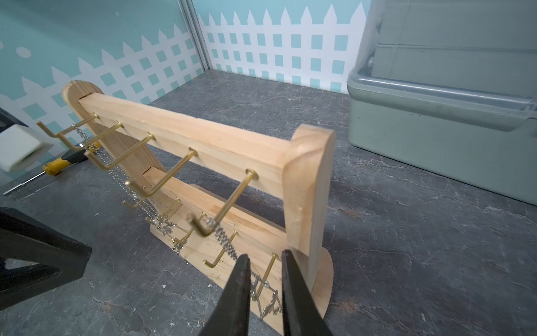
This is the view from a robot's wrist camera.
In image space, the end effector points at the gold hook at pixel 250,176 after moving up.
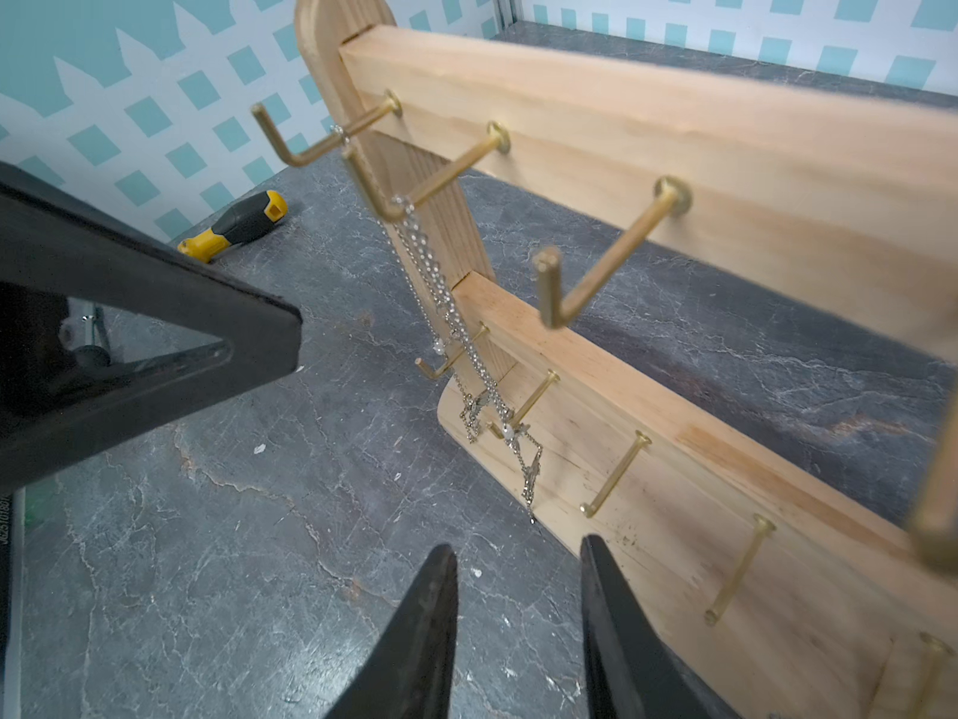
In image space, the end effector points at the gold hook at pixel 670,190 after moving up.
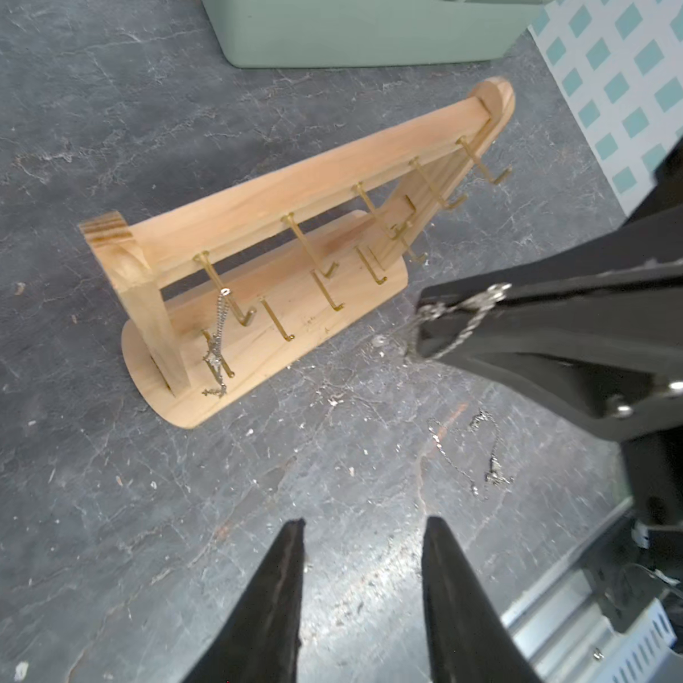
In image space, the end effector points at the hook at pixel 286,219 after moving up.
